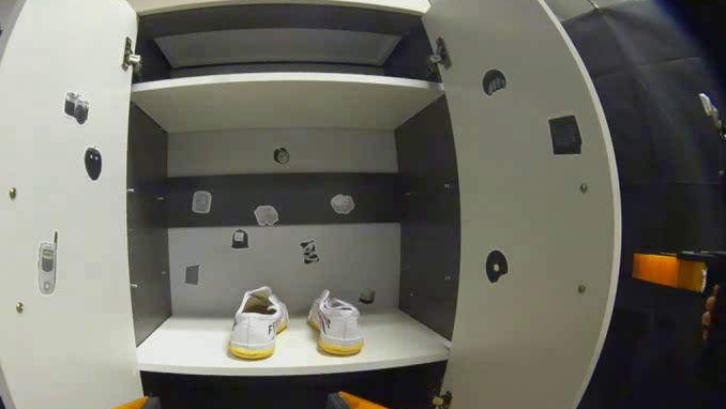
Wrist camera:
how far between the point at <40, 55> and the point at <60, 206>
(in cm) 16.3 centimetres
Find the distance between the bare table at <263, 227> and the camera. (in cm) I can't tell, because I don't see any bare table.
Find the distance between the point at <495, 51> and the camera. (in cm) 35.0 centimetres
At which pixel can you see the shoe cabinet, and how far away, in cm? <286, 172>, 67.7 centimetres
